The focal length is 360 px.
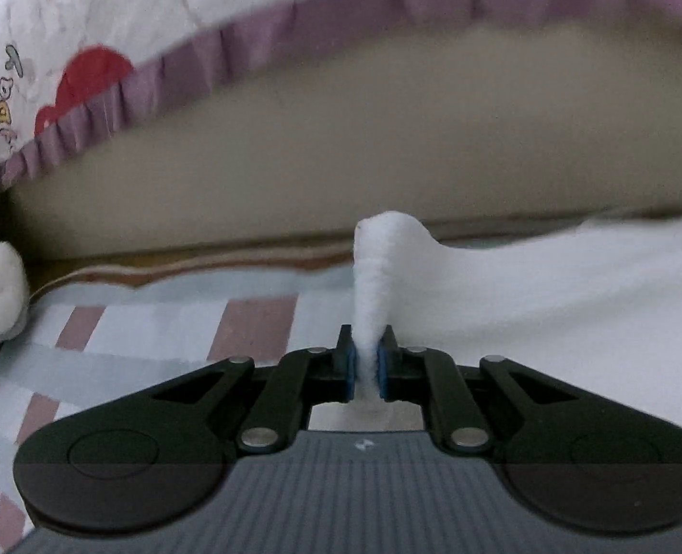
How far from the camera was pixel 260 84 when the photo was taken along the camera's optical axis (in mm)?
252

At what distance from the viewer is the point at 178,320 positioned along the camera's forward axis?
308 millimetres

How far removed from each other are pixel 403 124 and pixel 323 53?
0.083 meters

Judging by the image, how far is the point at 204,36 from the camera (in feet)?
0.741

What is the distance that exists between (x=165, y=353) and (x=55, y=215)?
338mm

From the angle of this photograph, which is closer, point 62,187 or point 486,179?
point 486,179

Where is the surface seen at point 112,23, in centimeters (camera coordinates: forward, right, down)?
(21.9, -21.9, -22.8)

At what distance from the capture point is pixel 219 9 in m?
0.210

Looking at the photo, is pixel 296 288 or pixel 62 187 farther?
pixel 62 187

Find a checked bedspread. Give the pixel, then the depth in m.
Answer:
(166, 328), 0.303 m

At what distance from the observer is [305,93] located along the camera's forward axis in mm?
253

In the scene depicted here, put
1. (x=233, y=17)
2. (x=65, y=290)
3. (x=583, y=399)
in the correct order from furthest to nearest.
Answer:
1. (x=65, y=290)
2. (x=233, y=17)
3. (x=583, y=399)

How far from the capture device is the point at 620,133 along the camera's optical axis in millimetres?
212

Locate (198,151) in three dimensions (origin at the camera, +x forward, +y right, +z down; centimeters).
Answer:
(30.5, -13.5, -11.5)

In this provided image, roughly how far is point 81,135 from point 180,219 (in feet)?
0.535

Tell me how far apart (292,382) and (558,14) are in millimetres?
274

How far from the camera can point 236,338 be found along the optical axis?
0.279 meters

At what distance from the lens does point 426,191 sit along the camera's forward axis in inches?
11.64
